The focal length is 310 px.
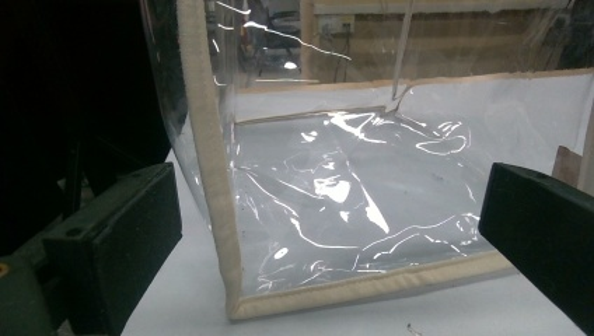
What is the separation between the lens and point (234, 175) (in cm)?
25.6

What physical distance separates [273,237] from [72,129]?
86.1cm

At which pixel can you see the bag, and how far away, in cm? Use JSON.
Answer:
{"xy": [337, 194], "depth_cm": 23.3}

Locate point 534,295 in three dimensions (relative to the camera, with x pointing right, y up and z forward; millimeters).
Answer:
(124, -67, 158)

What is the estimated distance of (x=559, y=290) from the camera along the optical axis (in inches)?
2.72

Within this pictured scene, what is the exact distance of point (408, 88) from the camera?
458 millimetres

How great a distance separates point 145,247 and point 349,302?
0.383 feet

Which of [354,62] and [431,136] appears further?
[354,62]

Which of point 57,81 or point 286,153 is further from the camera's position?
point 57,81

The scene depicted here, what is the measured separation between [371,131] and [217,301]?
23.9cm

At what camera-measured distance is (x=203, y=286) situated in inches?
6.61

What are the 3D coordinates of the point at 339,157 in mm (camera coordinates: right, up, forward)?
(39, 10, 283)

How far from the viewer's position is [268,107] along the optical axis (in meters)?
0.39

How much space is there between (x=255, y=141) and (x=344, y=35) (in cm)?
27.0

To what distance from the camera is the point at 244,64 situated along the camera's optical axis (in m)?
0.46

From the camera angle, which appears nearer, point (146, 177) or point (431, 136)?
point (146, 177)

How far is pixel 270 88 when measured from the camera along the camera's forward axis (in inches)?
17.66

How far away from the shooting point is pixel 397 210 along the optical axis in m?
0.22
